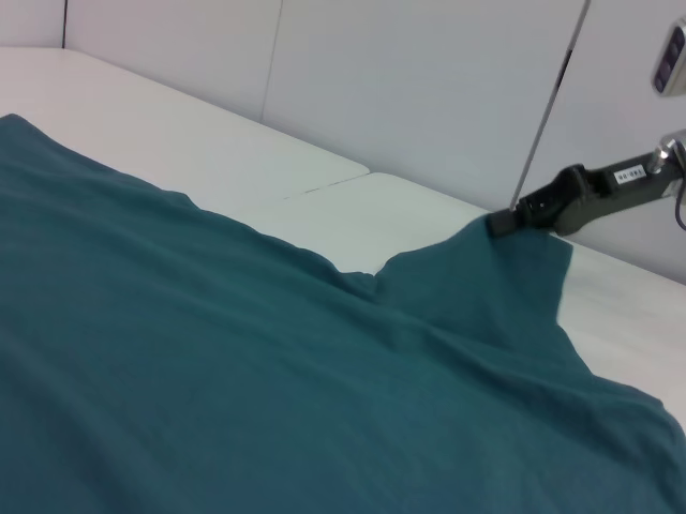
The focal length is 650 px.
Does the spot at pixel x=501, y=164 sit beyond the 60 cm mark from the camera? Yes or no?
yes
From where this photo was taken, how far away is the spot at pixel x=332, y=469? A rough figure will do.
33 cm
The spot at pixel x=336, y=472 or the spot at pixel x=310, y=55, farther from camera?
the spot at pixel x=310, y=55
